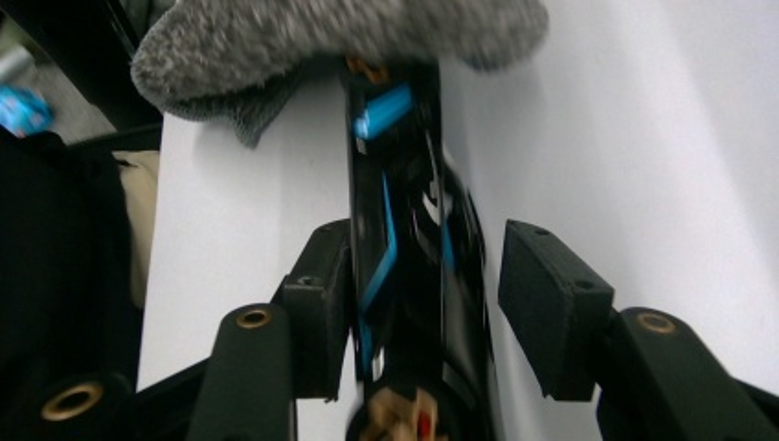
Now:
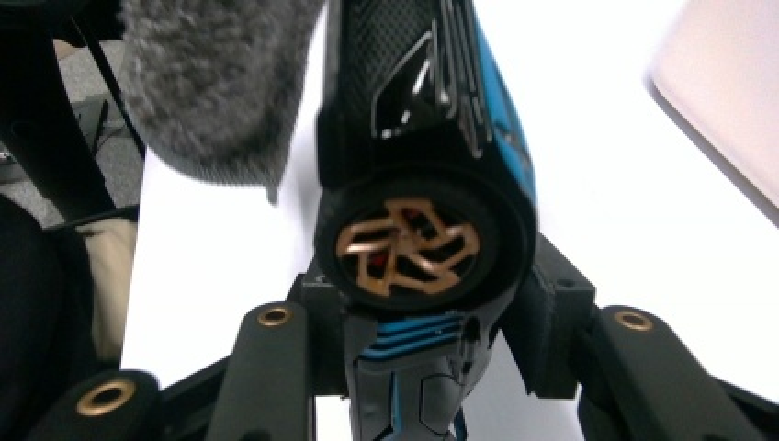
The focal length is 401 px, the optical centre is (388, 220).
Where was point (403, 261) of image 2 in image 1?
moved
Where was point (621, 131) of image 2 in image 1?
out of view
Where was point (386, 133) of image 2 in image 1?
moved
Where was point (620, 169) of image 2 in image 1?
out of view
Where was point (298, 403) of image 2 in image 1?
on the gripper
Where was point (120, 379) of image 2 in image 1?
on the gripper
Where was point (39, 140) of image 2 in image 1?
[72, 42]
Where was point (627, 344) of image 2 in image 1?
on the gripper
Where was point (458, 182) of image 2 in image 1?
moved
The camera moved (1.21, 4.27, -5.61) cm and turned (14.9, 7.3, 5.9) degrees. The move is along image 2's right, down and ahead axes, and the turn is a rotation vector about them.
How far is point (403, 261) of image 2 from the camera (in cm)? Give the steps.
In image 1: it moved, so can't triangulate
Depth ≈ 6.6 cm
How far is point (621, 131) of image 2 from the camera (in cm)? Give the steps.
In image 1: out of view, so can't triangulate
Depth ≈ 24.2 cm
